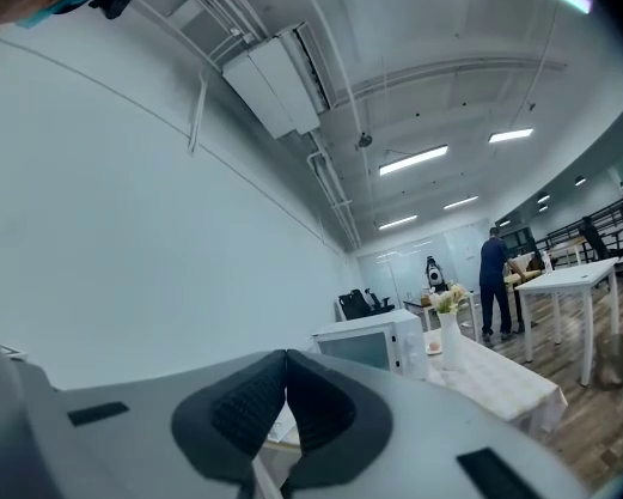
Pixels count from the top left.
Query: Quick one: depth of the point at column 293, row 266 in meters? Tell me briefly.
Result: That's 1.64 metres.
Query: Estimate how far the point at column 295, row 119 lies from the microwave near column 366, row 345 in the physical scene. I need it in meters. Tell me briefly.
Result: About 1.94 metres.
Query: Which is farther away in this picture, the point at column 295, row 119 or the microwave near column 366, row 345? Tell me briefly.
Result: The point at column 295, row 119, I'd say.
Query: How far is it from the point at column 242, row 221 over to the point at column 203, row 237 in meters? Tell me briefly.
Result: Just about 0.36 metres.
